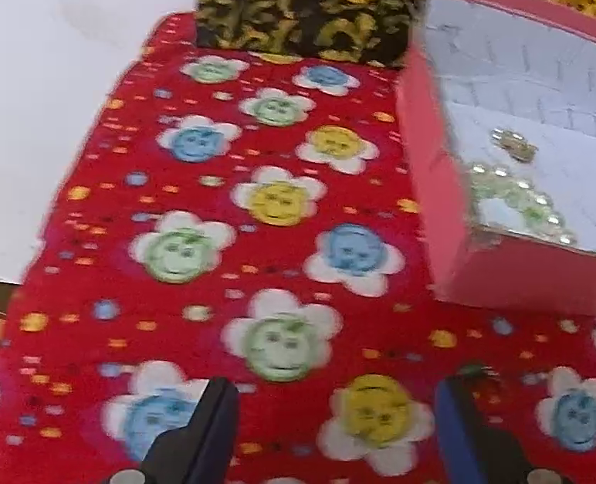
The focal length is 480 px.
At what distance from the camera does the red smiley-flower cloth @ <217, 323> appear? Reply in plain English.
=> Along the camera's viewing axis, the red smiley-flower cloth @ <217, 323> is 6.8 inches out.
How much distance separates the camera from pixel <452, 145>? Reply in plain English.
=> The distance from the camera to pixel <452, 145> is 7.1 inches.
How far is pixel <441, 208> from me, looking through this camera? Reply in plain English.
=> The range from the camera to pixel <441, 208> is 7.4 inches.
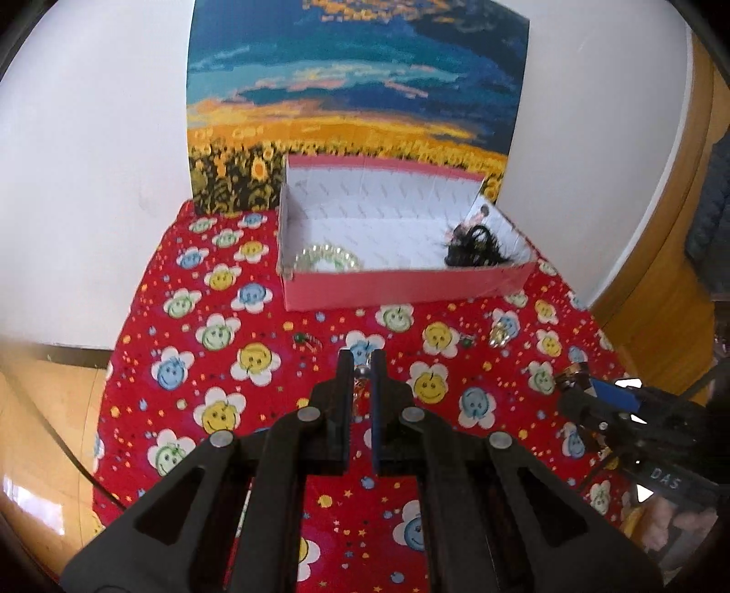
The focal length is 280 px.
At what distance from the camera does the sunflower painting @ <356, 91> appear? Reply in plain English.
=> Along the camera's viewing axis, the sunflower painting @ <356, 91> is 11.6 inches out.
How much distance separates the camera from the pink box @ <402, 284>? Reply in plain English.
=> The distance from the camera to the pink box @ <402, 284> is 9.6 inches.
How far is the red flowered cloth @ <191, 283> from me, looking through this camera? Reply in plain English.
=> The range from the camera to the red flowered cloth @ <191, 283> is 10.0 inches.
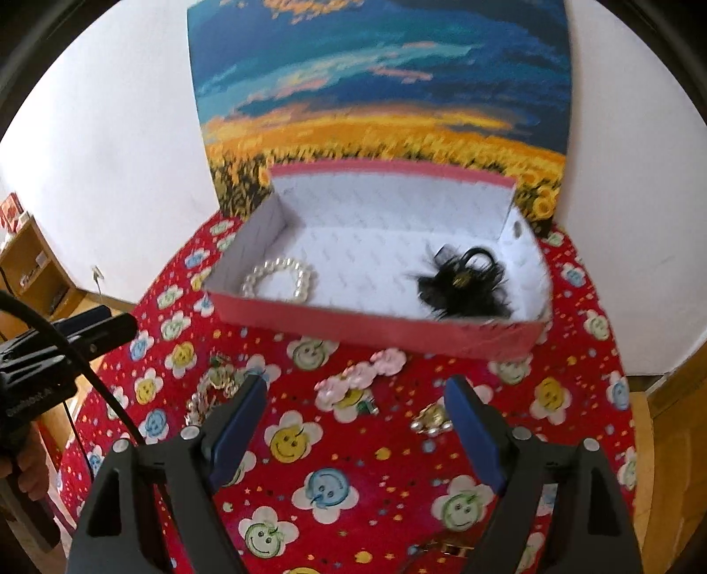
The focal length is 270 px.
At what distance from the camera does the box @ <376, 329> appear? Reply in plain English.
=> Along the camera's viewing axis, the box @ <376, 329> is 7.3 inches out.
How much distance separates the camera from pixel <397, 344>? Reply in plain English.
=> The distance from the camera to pixel <397, 344> is 7.7 inches.
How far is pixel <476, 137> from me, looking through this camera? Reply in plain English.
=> The range from the camera to pixel <476, 137> is 9.3 inches.
